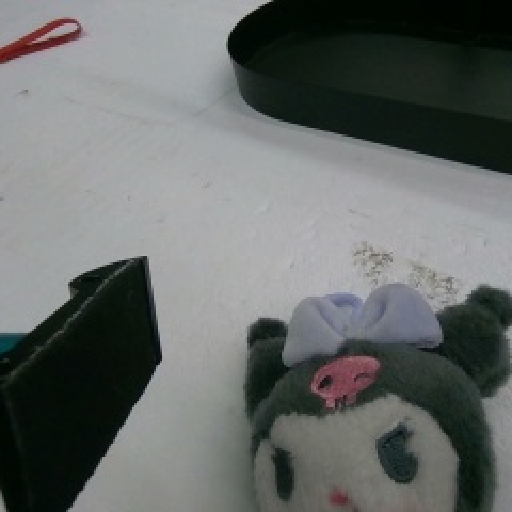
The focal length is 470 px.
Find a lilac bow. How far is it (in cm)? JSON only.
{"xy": [333, 318], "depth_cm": 14.0}
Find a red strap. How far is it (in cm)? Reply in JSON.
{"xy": [22, 48], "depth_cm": 42.1}
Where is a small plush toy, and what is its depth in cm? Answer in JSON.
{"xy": [372, 376], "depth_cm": 11.5}
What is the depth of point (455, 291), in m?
0.19
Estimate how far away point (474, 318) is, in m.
0.14
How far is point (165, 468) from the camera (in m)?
0.16
